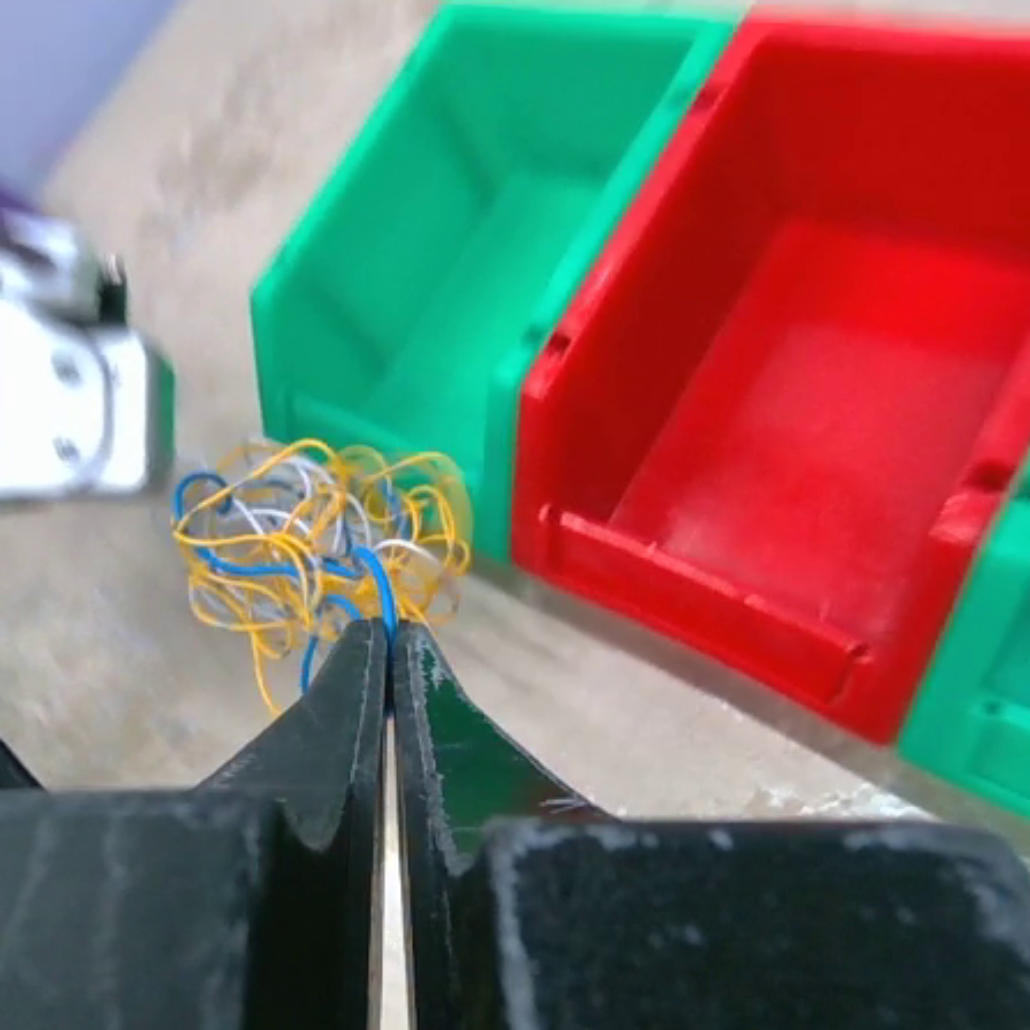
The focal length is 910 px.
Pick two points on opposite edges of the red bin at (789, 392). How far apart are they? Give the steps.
Physical size: about 17.9 cm
Edge pixels: (673, 635), (964, 31)
Size in pixels = sqrt((964 - 673)^2 + (635 - 31)^2) = 670 px
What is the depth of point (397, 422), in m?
0.373
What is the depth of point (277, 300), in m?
0.326
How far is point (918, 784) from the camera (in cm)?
24.5
